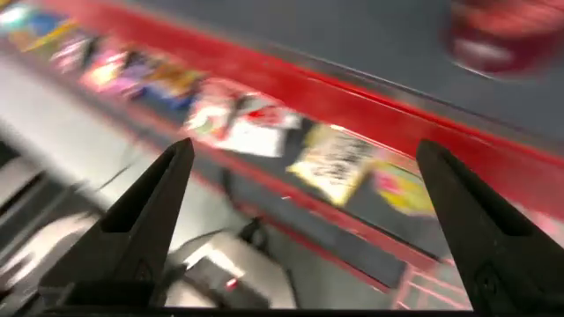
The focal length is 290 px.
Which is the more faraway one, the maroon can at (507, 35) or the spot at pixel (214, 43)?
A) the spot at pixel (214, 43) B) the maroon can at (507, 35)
A
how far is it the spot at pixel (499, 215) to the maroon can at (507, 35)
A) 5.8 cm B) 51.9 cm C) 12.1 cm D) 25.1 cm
C
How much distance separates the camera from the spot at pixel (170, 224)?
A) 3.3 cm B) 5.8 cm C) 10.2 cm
C
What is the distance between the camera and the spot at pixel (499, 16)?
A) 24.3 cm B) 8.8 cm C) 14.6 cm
C
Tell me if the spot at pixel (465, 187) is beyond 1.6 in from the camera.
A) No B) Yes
B
